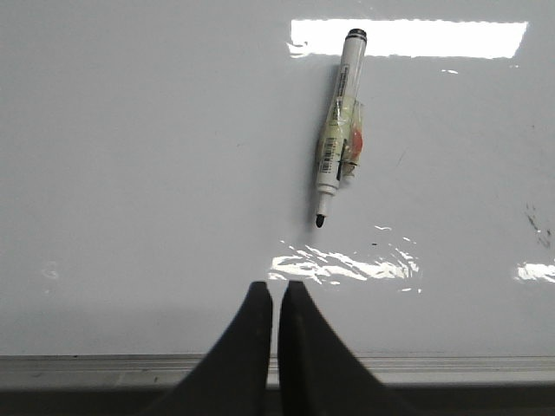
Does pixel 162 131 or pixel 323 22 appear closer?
pixel 162 131

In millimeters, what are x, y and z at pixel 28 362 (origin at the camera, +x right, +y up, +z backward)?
(-144, -99, -248)

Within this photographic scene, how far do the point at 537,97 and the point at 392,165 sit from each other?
0.122 metres

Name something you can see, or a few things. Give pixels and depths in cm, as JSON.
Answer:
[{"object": "white marker", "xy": [340, 121], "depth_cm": 27.7}, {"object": "whiteboard", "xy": [140, 173], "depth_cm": 28.0}]

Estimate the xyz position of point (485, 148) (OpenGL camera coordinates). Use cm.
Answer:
(14.6, 3.0, -30.4)

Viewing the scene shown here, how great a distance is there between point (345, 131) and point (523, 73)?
0.499 ft

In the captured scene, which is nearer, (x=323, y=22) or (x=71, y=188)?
(x=71, y=188)

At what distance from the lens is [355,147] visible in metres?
0.283

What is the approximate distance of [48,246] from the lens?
0.264 meters

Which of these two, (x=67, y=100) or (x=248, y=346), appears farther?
(x=67, y=100)

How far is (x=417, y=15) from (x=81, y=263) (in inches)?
11.51

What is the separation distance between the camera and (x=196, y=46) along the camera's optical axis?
0.305 m

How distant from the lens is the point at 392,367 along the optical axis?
265 millimetres

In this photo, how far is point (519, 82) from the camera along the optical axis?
12.47 inches

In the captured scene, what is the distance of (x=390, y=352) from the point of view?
26.9 centimetres

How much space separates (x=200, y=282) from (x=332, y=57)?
0.182 metres

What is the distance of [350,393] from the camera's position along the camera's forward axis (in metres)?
0.067

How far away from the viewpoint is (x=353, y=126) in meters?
0.281
